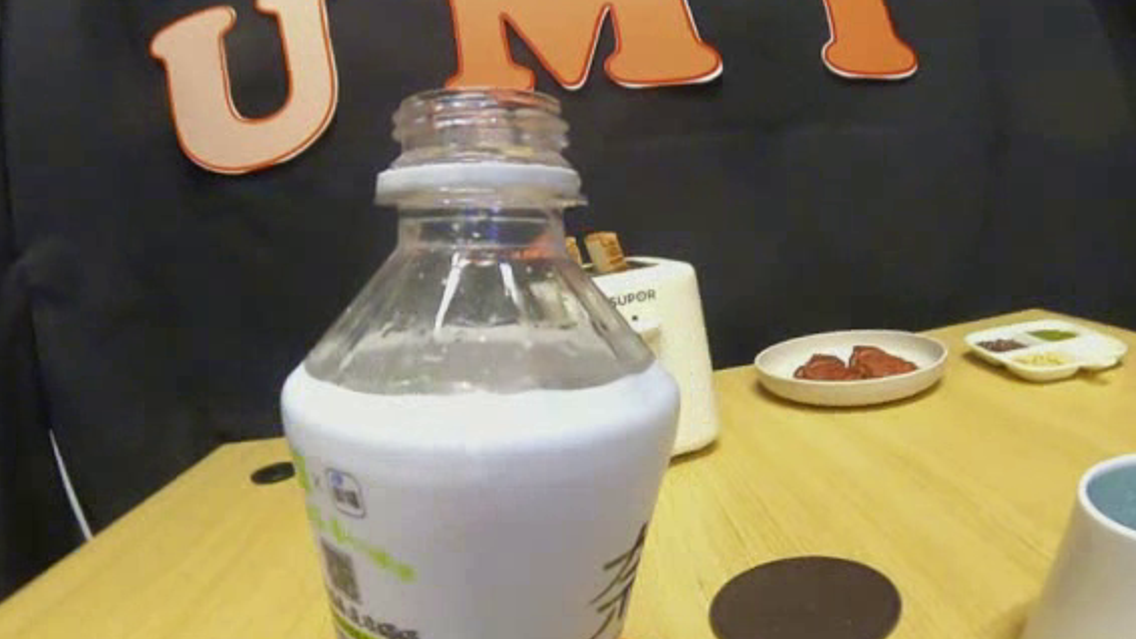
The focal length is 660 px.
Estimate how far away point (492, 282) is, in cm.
9.1
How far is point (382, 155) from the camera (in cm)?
71.7
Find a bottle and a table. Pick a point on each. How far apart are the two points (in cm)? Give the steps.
Bottle: at (474, 525), depth ≈ 8.0 cm
Table: at (145, 625), depth ≈ 37.2 cm
Difference across the image ≈ 28.8 cm
Depth difference = 37.2 - 8.0 = 29.2 cm
Distance = sqrt(difference across the image^2 + depth difference^2) = sqrt(28.8^2 + 29.2^2) = 41.0 cm
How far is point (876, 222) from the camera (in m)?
0.688
